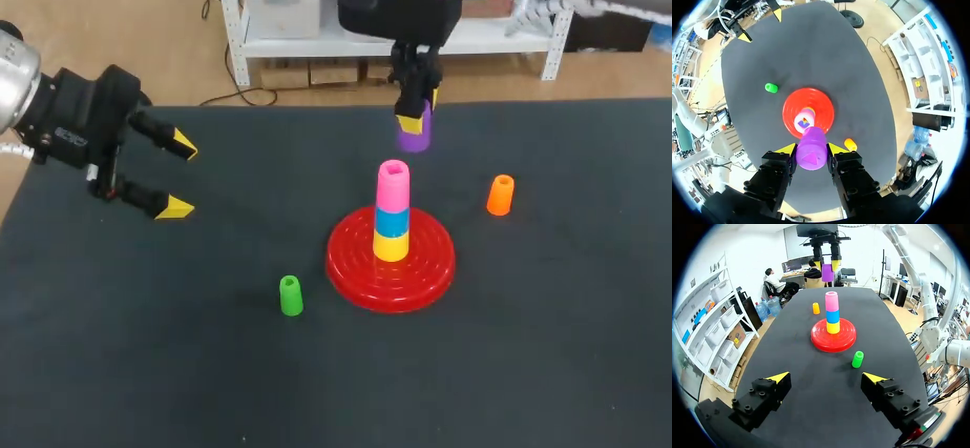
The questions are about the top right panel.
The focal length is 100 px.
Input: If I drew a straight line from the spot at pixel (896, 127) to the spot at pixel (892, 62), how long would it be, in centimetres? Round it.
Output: Just about 95 cm.
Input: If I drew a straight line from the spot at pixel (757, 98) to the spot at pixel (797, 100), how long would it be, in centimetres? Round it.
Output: Just about 17 cm.
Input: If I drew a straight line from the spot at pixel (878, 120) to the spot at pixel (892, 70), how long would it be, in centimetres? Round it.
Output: Just about 123 cm.
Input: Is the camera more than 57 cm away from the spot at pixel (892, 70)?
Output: yes
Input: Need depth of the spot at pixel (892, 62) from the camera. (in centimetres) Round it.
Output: Looks like 95 cm.
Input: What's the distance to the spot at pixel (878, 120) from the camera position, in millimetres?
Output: I'd estimate 334 mm.
